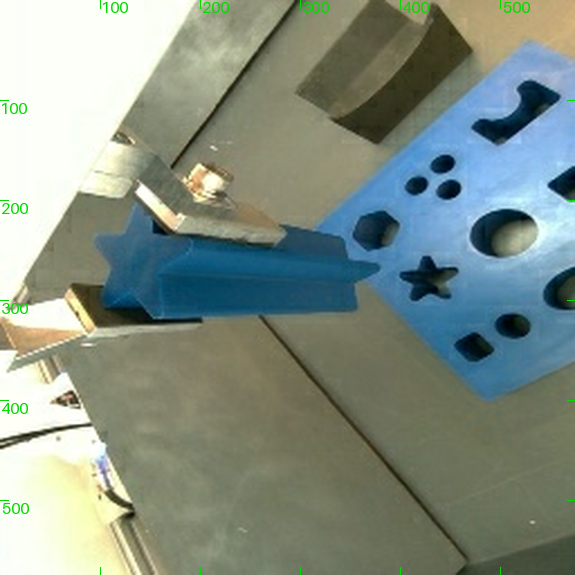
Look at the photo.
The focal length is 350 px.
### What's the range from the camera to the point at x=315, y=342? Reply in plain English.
The distance between the lens and the point at x=315, y=342 is 47.4 centimeters.

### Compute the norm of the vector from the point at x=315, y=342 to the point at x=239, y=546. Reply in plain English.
The straight-line distance between the point at x=315, y=342 and the point at x=239, y=546 is 23.7 centimeters.

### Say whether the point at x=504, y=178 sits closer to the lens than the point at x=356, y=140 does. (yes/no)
Yes.

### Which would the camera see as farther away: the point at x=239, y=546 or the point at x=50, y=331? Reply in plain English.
Comparing the point at x=50, y=331 and the point at x=239, y=546, the more distant object is the point at x=239, y=546.

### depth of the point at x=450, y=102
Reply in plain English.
The image puts the point at x=450, y=102 at a depth of 39.1 centimeters.

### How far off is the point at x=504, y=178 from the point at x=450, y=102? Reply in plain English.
The distance separating the point at x=450, y=102 and the point at x=504, y=178 is roughly 13.5 centimeters.

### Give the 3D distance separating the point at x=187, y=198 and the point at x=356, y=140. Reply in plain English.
The 3D distance between the point at x=187, y=198 and the point at x=356, y=140 comes to 39.0 centimeters.

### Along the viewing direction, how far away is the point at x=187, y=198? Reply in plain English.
The range from the camera to the point at x=187, y=198 is 10.8 centimeters.

